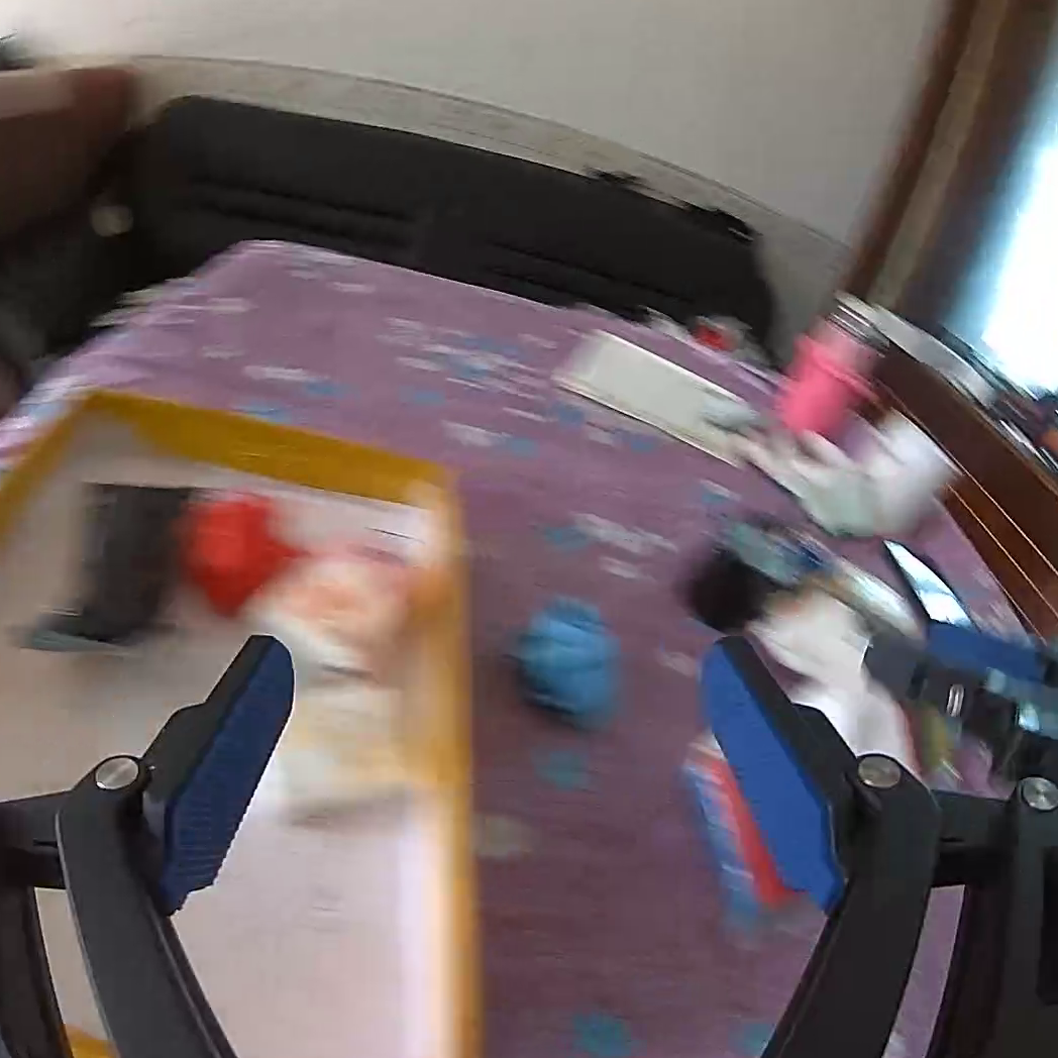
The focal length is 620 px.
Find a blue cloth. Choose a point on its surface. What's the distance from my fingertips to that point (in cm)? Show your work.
Where the fingertips would meet: at (497, 637), depth: about 13.1 cm
Blue cloth: at (565, 654), depth: about 27.4 cm
Ahead = object depth - fingertip depth = 27.4 - 13.1 = 14.3 cm
Right of the fingertips: about 3.1 cm
Down from the fingertips: about 4.7 cm
Distance = sqrt(ahead^2 + right^2 + down^2) = sqrt(14.3^2 + 3.1^2 + 4.7^2) = 15.4 cm
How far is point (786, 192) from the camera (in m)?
1.673
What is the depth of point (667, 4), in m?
1.350
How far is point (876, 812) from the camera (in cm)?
6.0
